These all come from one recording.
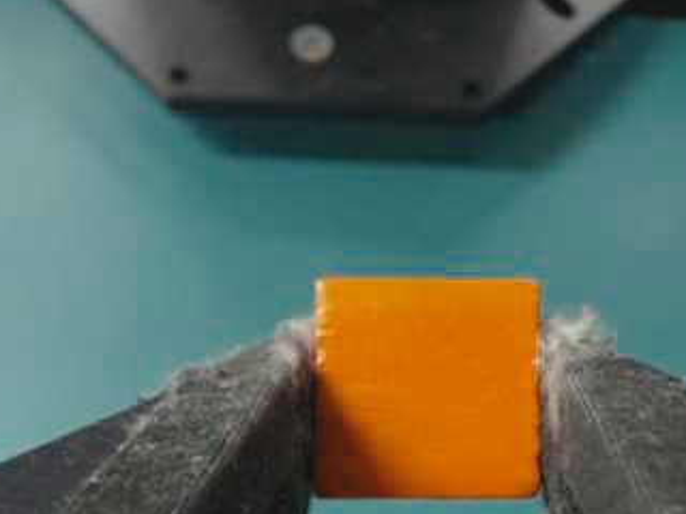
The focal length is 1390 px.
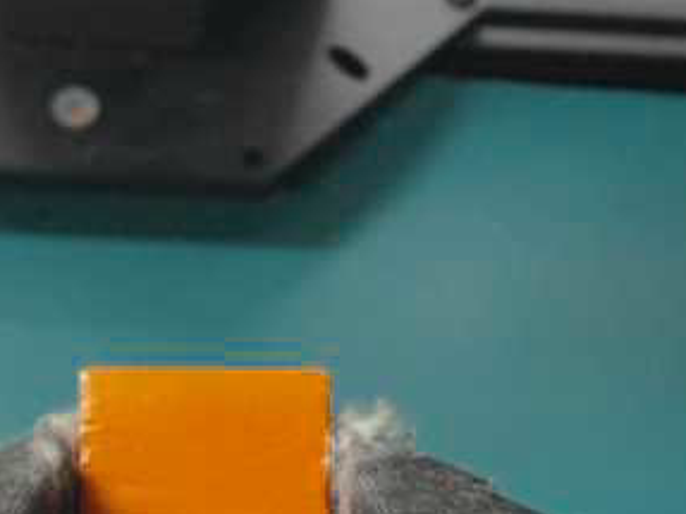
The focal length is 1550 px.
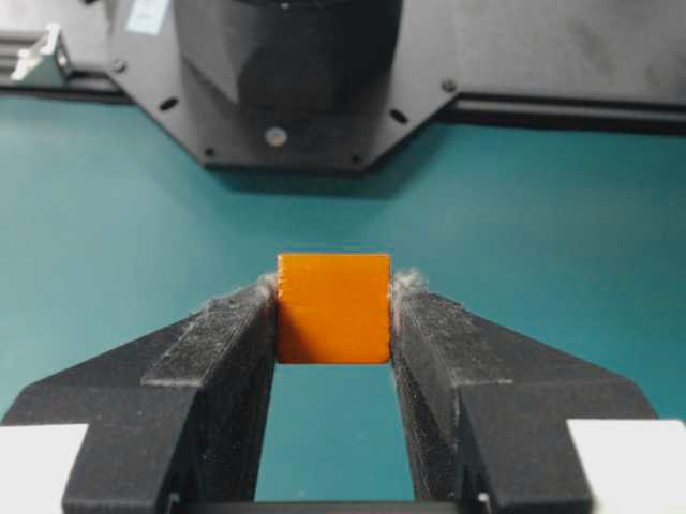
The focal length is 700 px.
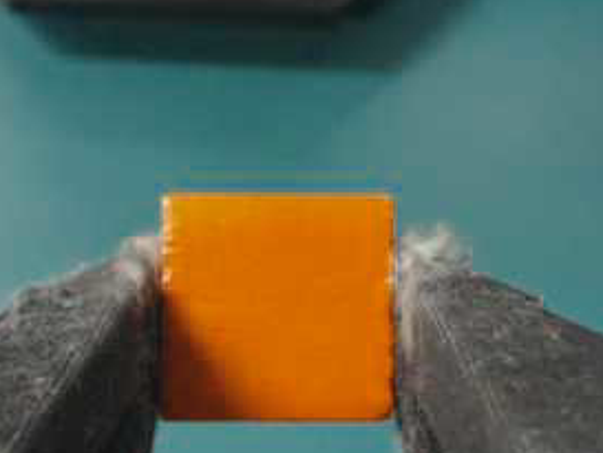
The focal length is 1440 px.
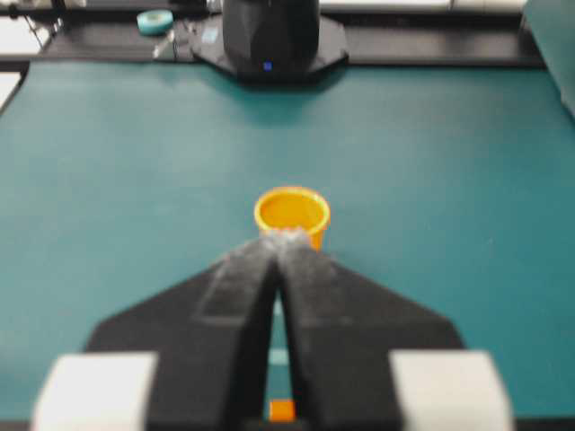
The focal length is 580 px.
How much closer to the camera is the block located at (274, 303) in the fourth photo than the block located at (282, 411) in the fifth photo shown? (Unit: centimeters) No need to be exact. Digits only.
18
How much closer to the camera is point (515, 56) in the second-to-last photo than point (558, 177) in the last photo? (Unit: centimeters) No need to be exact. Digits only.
21
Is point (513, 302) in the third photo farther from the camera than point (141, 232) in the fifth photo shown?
No.
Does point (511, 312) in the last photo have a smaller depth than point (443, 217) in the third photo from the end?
No.
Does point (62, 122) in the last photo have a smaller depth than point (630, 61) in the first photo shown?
No.
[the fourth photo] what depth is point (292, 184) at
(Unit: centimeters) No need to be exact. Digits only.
34
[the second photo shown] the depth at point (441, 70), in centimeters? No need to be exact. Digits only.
40
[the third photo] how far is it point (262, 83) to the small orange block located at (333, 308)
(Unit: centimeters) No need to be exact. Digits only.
21
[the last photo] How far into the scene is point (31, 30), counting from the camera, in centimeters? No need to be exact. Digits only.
77
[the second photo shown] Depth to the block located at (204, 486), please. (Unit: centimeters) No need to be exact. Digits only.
15
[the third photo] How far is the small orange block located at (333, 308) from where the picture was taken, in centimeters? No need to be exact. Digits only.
16
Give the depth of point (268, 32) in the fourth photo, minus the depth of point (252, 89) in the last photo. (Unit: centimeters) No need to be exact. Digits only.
-33
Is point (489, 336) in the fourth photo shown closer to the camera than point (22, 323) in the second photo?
Yes.
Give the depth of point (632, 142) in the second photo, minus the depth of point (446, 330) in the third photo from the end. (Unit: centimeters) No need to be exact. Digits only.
28
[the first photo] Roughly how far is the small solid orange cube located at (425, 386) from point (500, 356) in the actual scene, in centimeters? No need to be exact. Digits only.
1
